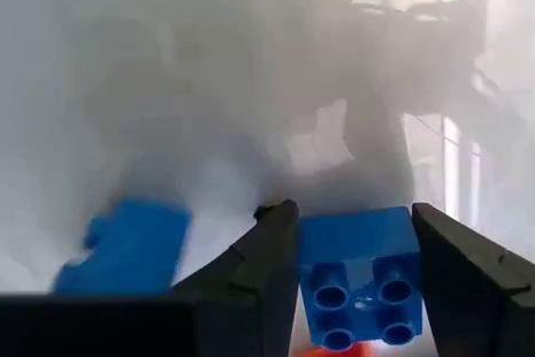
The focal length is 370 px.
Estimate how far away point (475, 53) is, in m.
0.09
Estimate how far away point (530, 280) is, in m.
0.06
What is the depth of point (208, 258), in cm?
11.0
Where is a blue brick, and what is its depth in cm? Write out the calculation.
Pixel: (358, 263)
Edge pixels: (355, 212), (365, 341)
Size in the image = √((365 - 355)² + (341 - 212)²) = 129 px
Real size ≈ 3.3 cm
Depth = focal length × real size / size in the image = 370 × 3.3 / 129 = 9.5 cm
